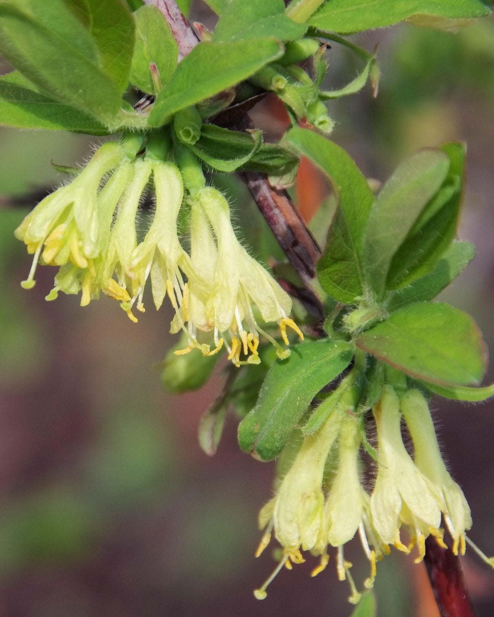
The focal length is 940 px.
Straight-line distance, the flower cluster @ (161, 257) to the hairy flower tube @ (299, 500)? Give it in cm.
3 centimetres

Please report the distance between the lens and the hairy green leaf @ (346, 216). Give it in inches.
3 inches

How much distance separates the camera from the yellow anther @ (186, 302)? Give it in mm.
88 millimetres

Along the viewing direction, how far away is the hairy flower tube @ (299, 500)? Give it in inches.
4 inches

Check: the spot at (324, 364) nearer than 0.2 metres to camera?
yep

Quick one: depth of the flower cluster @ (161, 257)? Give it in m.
0.09 metres

